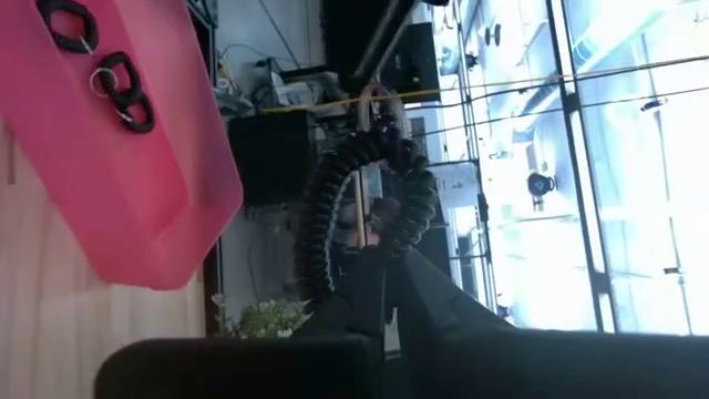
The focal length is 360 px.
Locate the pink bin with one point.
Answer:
(123, 166)

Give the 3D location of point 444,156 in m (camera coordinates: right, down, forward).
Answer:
(1.025, -0.499, 3.957)

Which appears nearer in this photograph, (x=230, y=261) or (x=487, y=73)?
(x=230, y=261)

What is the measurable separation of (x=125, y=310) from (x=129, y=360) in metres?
0.366

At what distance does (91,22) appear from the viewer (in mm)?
313

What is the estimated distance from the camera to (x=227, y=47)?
104.21 inches

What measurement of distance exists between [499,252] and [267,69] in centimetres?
303.9

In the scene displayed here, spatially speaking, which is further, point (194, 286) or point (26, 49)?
point (194, 286)

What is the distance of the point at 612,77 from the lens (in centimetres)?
299.5

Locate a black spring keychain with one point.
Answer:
[360, 205]

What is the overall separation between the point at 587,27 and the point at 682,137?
3.982 feet

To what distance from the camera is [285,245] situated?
3380 millimetres

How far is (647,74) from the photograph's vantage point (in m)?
2.758

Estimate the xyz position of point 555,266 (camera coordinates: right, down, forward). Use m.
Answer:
(2.038, 0.643, 3.566)

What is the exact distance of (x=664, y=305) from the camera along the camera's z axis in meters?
2.762

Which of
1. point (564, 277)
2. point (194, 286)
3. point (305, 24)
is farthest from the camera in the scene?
point (305, 24)

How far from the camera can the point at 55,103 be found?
0.761 feet

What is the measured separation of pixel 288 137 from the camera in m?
2.492

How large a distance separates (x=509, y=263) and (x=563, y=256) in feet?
1.756
